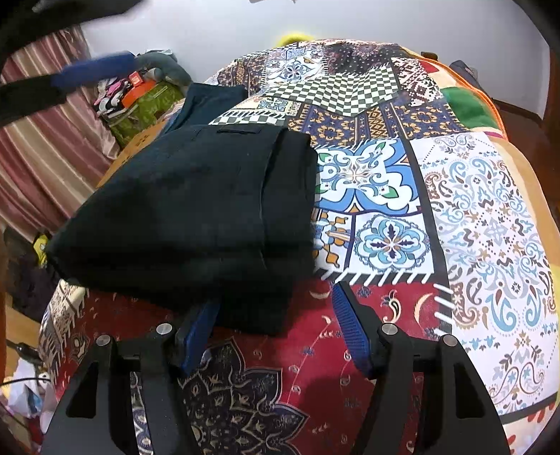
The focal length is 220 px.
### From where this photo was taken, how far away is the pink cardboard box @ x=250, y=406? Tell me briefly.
I can't tell, because I don't see any pink cardboard box.

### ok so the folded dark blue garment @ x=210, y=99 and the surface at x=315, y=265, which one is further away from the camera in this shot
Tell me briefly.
The folded dark blue garment @ x=210, y=99 is deeper.

